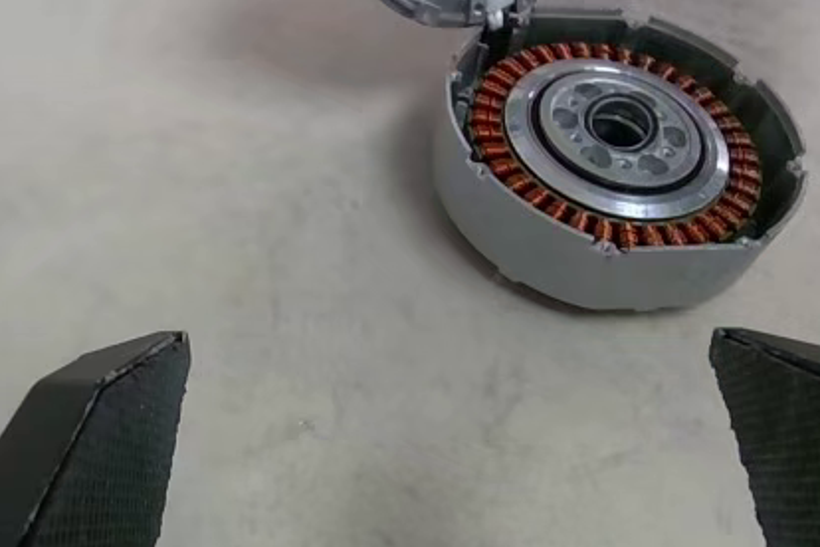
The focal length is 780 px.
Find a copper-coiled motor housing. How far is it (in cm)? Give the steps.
Location: (646, 213)
Edges: (438, 130), (800, 197)
Size in pixels = sqrt((800 - 438)**2 + (197 - 130)**2) = 368 px
Real size ~ 9.0 cm
Depth = focal length * real size / size in pixels = 780 * 9.0 / 368 = 19.1 cm
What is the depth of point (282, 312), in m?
0.190
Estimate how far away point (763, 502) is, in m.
0.091
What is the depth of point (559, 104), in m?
0.206
